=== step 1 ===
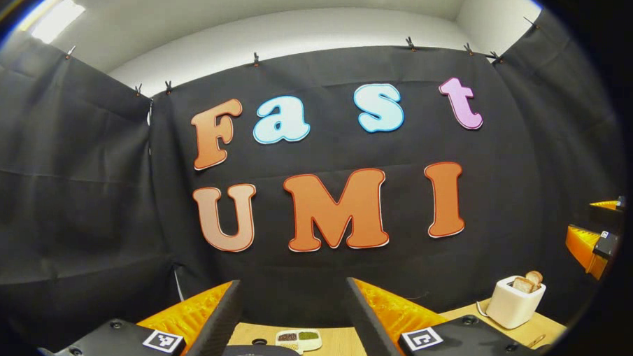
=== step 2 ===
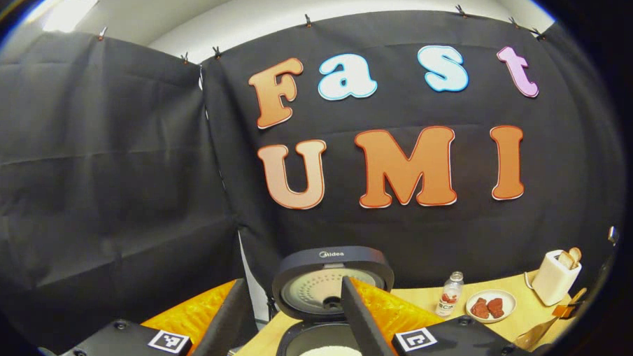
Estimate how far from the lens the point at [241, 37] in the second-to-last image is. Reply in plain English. It's 130.8 cm away.
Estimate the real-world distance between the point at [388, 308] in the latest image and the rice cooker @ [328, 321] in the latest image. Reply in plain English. I get 45.5 cm.
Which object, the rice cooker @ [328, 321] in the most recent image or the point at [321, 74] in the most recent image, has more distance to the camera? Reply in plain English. That would be the point at [321, 74] in the most recent image.
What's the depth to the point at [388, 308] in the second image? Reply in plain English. The point at [388, 308] in the second image sits about 9.9 cm away.
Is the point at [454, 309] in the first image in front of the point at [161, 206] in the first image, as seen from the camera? yes
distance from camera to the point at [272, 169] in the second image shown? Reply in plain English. Somewhere near 100.7 cm.
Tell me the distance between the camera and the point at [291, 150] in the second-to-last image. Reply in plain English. Somewhere near 85.4 cm.
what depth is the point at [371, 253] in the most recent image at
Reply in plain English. About 33.3 cm.
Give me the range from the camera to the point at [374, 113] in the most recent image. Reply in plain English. 78.9 cm, roughly.
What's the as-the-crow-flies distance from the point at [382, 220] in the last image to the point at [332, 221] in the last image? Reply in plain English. approx 20.5 cm
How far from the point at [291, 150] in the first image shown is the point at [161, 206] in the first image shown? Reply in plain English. ~76.0 cm
